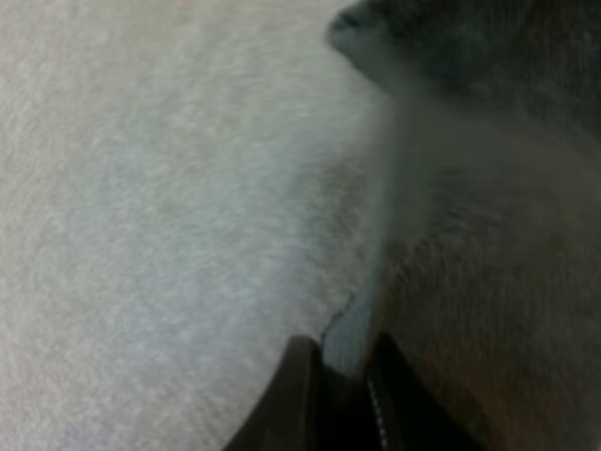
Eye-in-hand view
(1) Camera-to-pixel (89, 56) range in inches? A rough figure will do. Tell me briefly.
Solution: Maybe 16 in.
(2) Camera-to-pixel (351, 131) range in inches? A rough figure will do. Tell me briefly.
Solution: Maybe 14 in.
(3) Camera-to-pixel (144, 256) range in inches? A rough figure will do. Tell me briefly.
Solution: Maybe 15 in.
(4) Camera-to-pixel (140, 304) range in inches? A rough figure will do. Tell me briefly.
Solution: Maybe 14 in.
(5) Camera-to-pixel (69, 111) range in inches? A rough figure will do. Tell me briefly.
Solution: Maybe 16 in.
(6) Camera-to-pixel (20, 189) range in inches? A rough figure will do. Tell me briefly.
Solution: Maybe 16 in.
